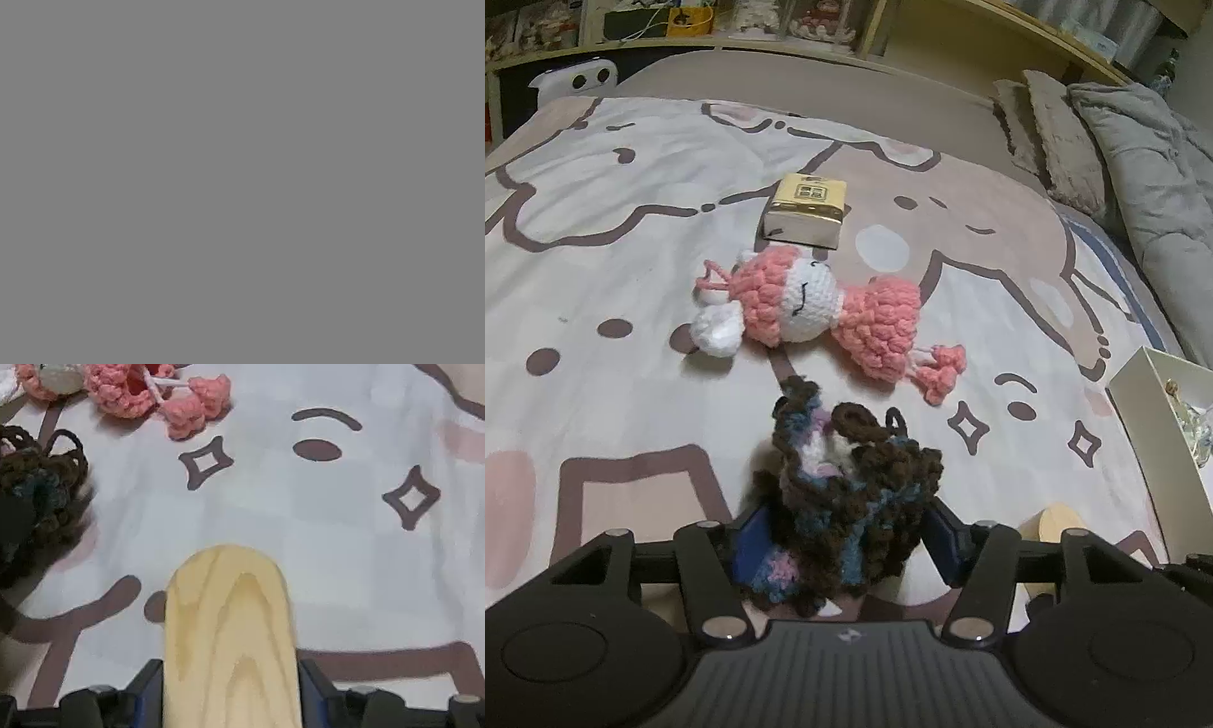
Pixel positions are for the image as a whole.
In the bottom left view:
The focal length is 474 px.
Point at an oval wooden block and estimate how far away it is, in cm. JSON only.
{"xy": [229, 652], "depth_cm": 12.7}
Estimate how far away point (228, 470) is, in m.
0.220
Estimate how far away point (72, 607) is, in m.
0.186
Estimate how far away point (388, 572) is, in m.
0.182
